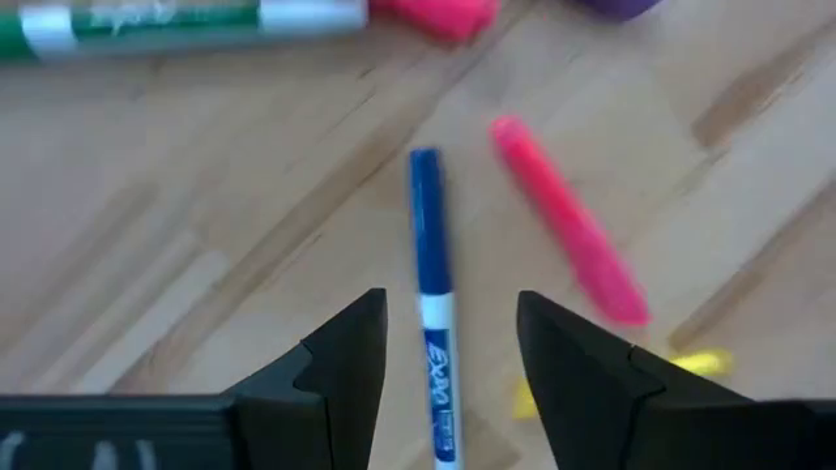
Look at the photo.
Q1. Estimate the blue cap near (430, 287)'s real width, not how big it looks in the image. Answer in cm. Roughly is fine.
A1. 1 cm

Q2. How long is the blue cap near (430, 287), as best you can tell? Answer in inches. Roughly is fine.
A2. 2 in

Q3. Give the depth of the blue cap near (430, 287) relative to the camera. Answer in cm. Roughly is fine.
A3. 14 cm

